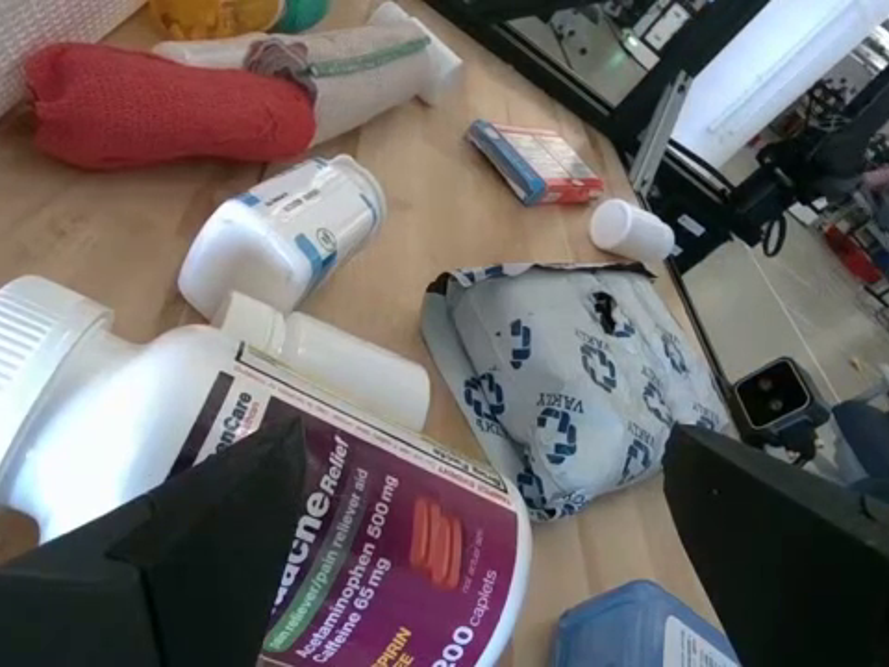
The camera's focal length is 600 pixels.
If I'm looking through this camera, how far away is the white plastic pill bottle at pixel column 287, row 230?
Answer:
212 millimetres
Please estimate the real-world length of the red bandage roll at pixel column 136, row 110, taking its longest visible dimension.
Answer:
116 millimetres
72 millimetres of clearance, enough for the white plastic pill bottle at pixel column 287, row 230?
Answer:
yes
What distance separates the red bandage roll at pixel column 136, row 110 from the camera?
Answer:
223 millimetres
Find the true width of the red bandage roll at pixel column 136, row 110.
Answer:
38 millimetres
